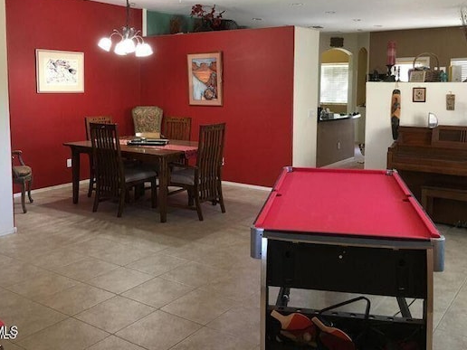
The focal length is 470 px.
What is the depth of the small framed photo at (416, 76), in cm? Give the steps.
Opposite edges: (409, 76), (425, 76)
Actual span ≈ 18.5 cm
Span in the image = 425 - 409 = 16 px
Depth = focal length · actual span / span in the image = 470 · 18.5 / 16 = 543.4 cm
